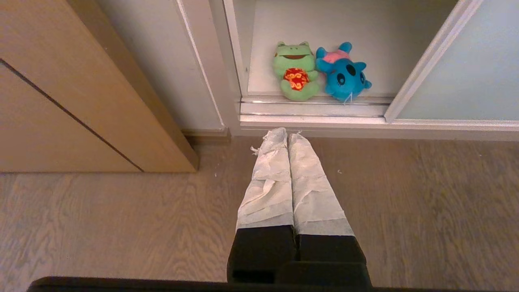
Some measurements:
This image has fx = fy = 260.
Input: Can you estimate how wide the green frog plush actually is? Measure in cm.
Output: 11.0 cm
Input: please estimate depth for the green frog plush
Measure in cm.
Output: 73.7 cm
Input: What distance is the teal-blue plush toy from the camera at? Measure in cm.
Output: 69.1 cm
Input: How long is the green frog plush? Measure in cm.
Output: 16.6 cm
